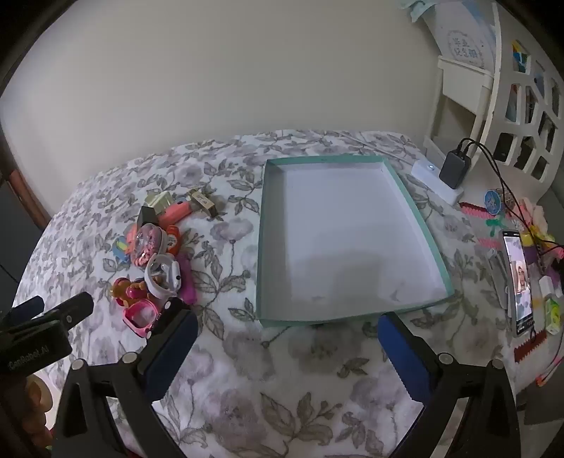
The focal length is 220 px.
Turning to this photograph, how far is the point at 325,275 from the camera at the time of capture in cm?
25.7

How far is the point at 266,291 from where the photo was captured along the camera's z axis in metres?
0.251

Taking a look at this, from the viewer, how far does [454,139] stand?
478 mm

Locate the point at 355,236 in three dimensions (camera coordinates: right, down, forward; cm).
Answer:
(9.6, -1.6, 28.8)

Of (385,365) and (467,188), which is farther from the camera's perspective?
(467,188)

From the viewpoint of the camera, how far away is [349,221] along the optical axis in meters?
0.305

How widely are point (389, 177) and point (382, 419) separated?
376 mm

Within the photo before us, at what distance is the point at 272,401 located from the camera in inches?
6.93

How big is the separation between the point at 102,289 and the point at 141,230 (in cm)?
13.4

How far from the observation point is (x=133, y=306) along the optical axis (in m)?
0.234

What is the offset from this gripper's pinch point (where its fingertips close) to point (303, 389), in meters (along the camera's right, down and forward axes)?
(0.017, 0.104, 0.053)

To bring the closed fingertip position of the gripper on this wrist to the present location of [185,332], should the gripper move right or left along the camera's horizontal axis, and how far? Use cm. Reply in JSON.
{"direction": "left", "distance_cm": 4.9}

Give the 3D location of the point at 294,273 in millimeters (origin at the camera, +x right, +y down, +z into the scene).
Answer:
(10, 31, 263)

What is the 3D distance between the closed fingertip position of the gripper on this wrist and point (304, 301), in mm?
115

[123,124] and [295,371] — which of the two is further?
[123,124]

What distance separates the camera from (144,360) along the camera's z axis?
0.201 feet

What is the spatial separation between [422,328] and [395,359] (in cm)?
16.8

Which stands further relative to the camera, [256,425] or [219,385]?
[219,385]

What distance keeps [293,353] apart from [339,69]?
1.966 ft

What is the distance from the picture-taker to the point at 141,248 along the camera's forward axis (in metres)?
0.268

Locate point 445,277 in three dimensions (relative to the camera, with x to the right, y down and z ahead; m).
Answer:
(0.195, 0.036, 0.211)

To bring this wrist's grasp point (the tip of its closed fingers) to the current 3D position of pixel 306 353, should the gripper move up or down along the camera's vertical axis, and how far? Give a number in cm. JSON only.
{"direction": "down", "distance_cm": 7.3}

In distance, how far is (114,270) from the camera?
0.947ft

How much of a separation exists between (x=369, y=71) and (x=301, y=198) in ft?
1.369

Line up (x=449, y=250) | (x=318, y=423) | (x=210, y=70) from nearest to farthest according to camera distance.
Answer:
1. (x=318, y=423)
2. (x=449, y=250)
3. (x=210, y=70)

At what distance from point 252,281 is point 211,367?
0.115 meters

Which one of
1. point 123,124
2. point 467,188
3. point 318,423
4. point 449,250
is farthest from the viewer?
point 123,124
